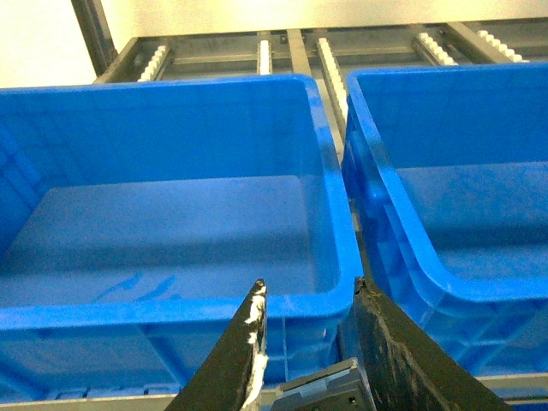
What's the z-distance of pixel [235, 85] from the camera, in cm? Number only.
41.8

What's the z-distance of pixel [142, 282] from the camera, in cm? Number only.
41.3

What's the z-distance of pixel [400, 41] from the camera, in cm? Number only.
97.1

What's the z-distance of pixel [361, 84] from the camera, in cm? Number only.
42.4

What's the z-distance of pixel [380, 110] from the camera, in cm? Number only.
45.2

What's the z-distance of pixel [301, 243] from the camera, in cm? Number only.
44.3

